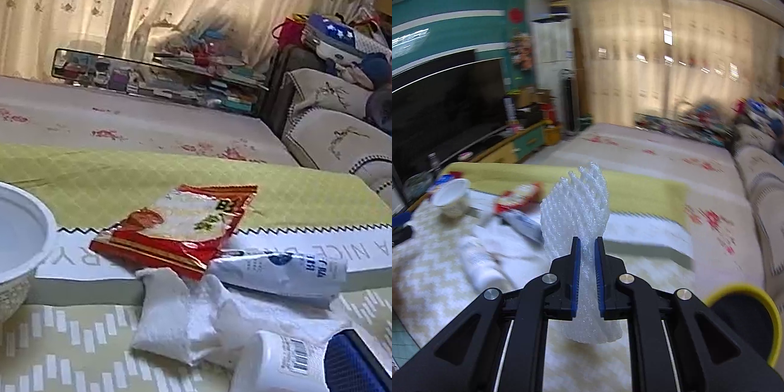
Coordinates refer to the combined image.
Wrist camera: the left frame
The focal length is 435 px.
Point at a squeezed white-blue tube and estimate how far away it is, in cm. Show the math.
Position in the image: (279, 272)
Edges: (274, 295), (279, 252)
Size in pixels = √((279 - 274)² + (295 - 252)²) = 43 px
True size ≈ 2.8 cm
Distance from the camera = focal length × true size / size in pixels = 435 × 2.8 / 43 = 28.3 cm
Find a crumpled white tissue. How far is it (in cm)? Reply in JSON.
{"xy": [191, 312], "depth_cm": 21.8}
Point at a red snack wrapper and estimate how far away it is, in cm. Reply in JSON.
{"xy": [184, 223], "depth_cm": 28.7}
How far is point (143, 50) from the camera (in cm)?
258.7
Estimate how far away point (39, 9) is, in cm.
237.0
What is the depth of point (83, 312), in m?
0.24
